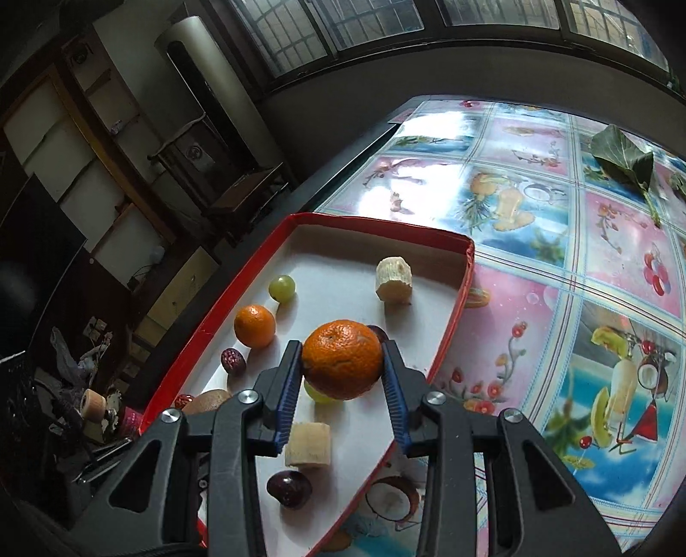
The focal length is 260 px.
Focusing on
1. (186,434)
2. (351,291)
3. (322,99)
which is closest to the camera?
(186,434)

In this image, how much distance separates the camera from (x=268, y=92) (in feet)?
4.671

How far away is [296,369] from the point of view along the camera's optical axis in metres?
0.100

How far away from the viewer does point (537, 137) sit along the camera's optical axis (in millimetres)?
253

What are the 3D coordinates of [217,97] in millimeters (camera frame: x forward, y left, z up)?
(1245, 784, 1181)

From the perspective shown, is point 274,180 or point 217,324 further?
point 274,180

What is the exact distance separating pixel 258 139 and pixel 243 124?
0.163m

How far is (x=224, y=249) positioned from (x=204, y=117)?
36.24 inches

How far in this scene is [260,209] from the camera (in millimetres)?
1301

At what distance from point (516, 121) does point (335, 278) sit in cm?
37.5

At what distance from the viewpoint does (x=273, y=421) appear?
0.234 ft

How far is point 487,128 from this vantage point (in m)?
0.304

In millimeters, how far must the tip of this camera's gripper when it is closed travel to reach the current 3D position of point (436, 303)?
90

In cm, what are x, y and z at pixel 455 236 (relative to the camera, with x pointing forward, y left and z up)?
(17.9, -8.4, 3.4)

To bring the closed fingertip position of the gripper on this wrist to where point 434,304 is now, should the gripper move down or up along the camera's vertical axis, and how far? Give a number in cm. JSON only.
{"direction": "up", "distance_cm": 2.0}

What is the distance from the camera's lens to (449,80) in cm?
82.6

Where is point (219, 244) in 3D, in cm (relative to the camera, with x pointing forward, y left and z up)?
(167.8, 83.6, 26.3)

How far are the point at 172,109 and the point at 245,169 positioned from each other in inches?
28.14

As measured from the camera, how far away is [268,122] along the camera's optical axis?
1.631 m

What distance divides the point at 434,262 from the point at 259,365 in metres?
0.169

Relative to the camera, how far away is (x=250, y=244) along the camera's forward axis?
0.335m

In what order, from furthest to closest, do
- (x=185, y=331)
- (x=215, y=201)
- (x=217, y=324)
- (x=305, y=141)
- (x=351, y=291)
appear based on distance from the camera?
(x=305, y=141), (x=215, y=201), (x=185, y=331), (x=217, y=324), (x=351, y=291)

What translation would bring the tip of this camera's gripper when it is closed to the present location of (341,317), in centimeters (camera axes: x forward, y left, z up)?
(8.0, 0.0, 0.8)

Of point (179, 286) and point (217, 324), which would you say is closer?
point (217, 324)

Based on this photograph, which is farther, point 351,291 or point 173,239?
point 173,239

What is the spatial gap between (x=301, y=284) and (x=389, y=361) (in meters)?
0.163

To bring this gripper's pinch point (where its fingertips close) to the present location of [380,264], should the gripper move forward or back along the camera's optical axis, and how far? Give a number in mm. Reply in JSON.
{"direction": "forward", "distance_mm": 65}
